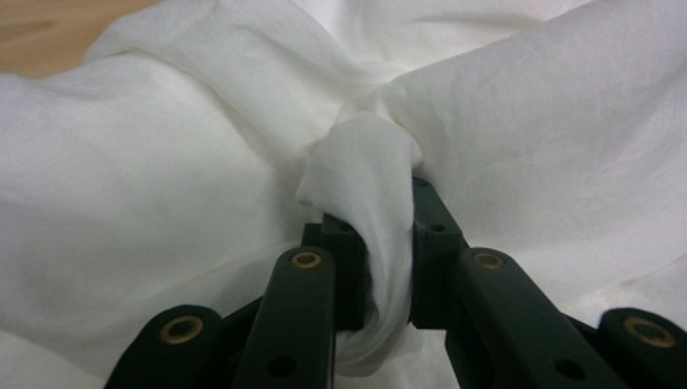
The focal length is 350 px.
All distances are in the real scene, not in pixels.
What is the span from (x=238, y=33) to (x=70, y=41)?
8.0 cm

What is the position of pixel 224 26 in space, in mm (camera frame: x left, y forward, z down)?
(42, 124, -60)

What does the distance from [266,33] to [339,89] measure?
1.28 inches

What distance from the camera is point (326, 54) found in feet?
0.408

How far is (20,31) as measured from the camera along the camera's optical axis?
144 millimetres

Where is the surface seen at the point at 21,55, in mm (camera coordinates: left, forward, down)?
(128, 139, -55)

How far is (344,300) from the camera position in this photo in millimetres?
84

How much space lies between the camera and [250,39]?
0.406ft

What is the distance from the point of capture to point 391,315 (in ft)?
0.274

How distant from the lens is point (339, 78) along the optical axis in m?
0.126

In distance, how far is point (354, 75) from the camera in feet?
0.413

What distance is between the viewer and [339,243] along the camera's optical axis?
0.084m

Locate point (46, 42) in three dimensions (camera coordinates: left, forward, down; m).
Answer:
(0.122, 0.143, -0.062)

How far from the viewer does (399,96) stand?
0.117 m
